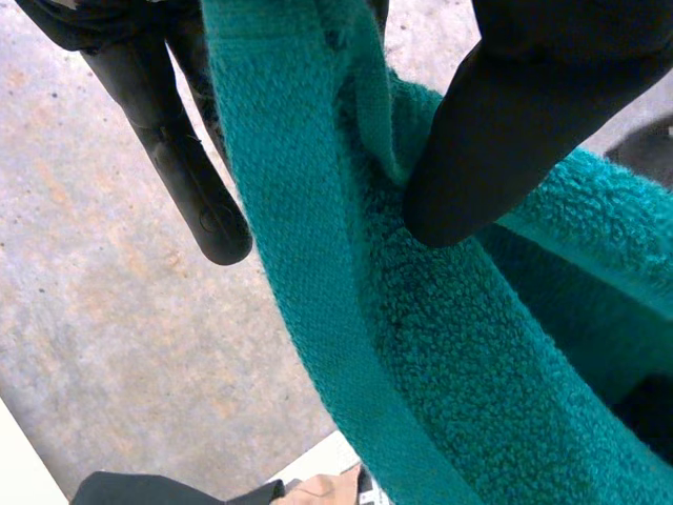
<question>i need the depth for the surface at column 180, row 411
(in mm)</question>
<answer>Around 689 mm</answer>
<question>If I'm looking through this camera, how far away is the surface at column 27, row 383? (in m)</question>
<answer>Around 0.642 m</answer>
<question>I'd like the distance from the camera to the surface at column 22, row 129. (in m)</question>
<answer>Around 0.665 m</answer>
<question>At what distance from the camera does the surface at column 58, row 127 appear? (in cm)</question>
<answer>Around 67.8 cm</answer>
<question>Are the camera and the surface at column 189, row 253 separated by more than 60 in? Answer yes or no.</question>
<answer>No</answer>
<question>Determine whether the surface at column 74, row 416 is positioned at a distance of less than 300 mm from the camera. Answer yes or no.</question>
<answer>No</answer>
